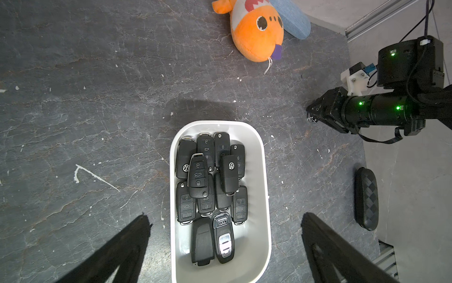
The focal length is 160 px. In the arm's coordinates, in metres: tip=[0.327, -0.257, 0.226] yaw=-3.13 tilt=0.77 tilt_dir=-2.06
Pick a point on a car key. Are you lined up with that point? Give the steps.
Car key: at (186, 203)
Going straight down, the gripper lands at: (178, 188)
Error right in the image ≈ 0.015 m
Error up in the image ≈ -0.024 m
Image right, in the arm's axes = (cos(yaw), sin(yaw)) = (cos(-3.13), sin(-3.13)) = (-1.000, -0.012)
Image up, in the arm's axes = (-sin(yaw), cos(yaw)) = (0.012, -1.000)
Move = error right × image right + error up × image up = 0.015 × (-1.000, -0.012) + (-0.024) × (0.012, -1.000) = (-0.015, 0.024) m
Target = tip + move = (0.327, -0.257) + (-0.015, 0.024) = (0.312, -0.233) m
Length of the move = √((-0.015)² + 0.024²) = 0.028 m
Lined up (within 0.02 m)? 0.028 ≥ 0.02, so no
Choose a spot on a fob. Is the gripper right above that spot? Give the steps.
Fob: at (223, 233)
Going straight down, the gripper lands at: (178, 188)
Error right in the image ≈ 0.086 m
Error up in the image ≈ -0.079 m
Image right, in the arm's axes = (cos(yaw), sin(yaw)) = (cos(-3.13), sin(-3.13)) = (-1.000, -0.012)
Image up, in the arm's axes = (-sin(yaw), cos(yaw)) = (0.012, -1.000)
Move = error right × image right + error up × image up = 0.086 × (-1.000, -0.012) + (-0.079) × (0.012, -1.000) = (-0.087, 0.078) m
Target = tip + move = (0.327, -0.257) + (-0.087, 0.078) = (0.240, -0.179) m
Length of the move = √((-0.087)² + 0.078²) = 0.117 m
Lined up (within 0.02 m)? 0.117 ≥ 0.02, so no
